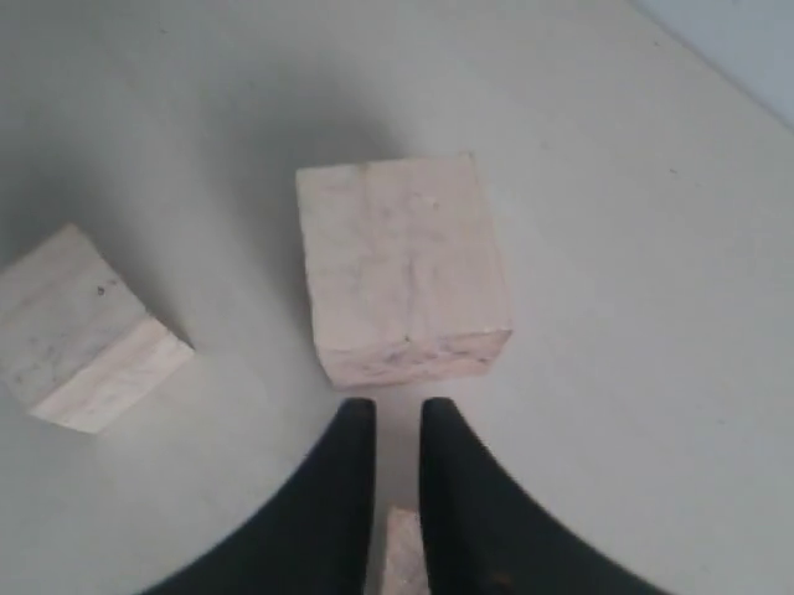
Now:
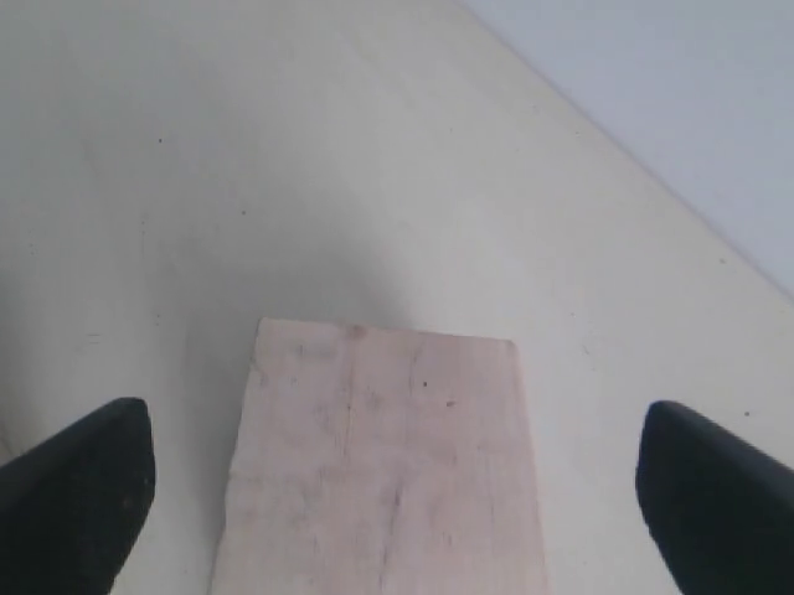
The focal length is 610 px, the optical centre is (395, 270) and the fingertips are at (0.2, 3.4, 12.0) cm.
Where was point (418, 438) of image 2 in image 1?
[418, 230]
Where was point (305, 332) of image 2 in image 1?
[329, 176]
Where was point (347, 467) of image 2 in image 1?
[377, 256]
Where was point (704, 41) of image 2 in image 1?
out of view
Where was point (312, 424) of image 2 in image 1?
[348, 233]
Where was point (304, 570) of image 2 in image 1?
[364, 315]
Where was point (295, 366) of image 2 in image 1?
[328, 198]
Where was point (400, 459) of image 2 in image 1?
[408, 245]
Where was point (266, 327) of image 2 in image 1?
[301, 177]
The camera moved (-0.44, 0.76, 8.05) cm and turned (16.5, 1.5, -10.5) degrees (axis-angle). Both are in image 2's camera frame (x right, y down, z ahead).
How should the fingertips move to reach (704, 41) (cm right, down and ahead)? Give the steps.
In image 1: out of view, so can't triangulate
Depth: about 27.6 cm
Right of the camera: about 13.8 cm
Down from the camera: about -10.3 cm
Offset = (right, down, depth) - fingertips = (13.8, -10.3, 27.6) - (0.2, 3.4, 12.0) = (13.6, -13.7, 15.6) cm
Between the fingers? no
